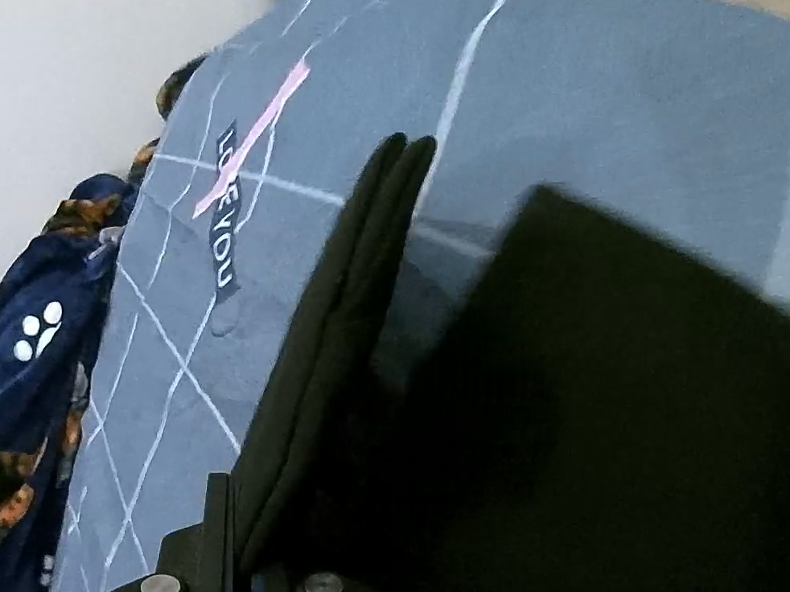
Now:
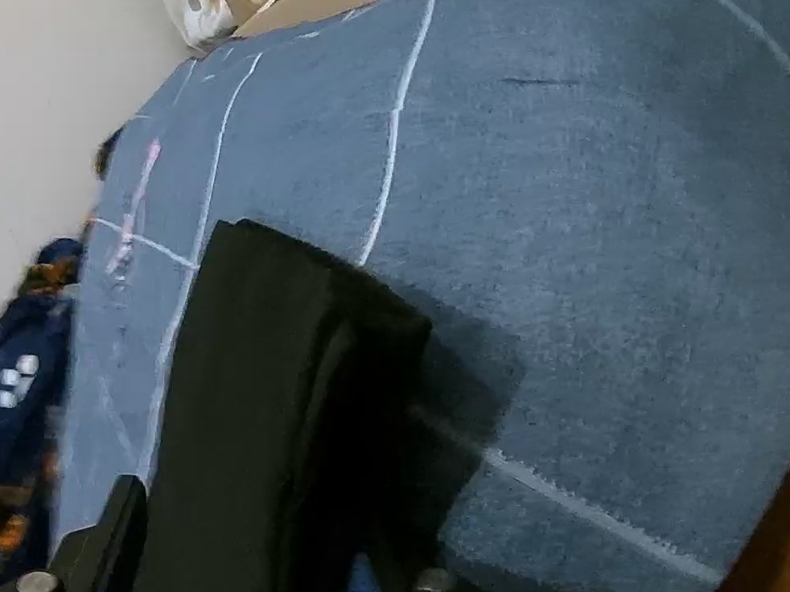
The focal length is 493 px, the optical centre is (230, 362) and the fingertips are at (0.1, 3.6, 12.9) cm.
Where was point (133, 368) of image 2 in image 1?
[255, 337]
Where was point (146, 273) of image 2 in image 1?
[274, 219]
